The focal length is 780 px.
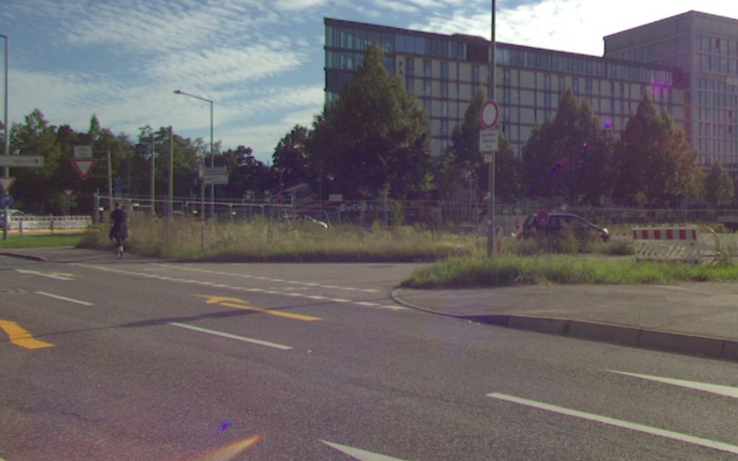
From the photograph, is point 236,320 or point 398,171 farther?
point 398,171

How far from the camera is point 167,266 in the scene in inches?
1000

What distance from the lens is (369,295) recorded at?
15.3 meters

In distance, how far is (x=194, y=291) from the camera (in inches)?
638

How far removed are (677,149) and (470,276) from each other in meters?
64.9

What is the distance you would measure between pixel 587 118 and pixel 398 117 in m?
21.0

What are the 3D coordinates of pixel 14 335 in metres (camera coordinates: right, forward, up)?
(-4.02, 9.89, -1.17)

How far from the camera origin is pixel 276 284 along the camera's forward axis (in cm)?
1851

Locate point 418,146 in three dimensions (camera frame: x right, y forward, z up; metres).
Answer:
(3.99, 61.68, 6.44)

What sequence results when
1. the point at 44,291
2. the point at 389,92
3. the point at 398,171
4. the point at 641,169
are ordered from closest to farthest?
1. the point at 44,291
2. the point at 398,171
3. the point at 389,92
4. the point at 641,169

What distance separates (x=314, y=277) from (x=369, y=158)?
131 ft

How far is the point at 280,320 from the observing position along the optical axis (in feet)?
35.4

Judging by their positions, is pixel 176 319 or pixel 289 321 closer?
pixel 289 321

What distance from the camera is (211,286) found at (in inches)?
708

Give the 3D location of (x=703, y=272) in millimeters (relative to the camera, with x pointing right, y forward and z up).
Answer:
(7214, 16083, -903)

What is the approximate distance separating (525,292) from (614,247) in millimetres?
21552

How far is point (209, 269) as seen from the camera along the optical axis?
965 inches

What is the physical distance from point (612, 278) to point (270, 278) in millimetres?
8902

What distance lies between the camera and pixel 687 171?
241 ft

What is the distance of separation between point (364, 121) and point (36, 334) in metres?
51.7

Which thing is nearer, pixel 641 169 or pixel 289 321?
pixel 289 321

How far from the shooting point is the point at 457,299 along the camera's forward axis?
1305 cm

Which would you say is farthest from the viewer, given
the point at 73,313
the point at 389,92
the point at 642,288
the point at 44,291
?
the point at 389,92
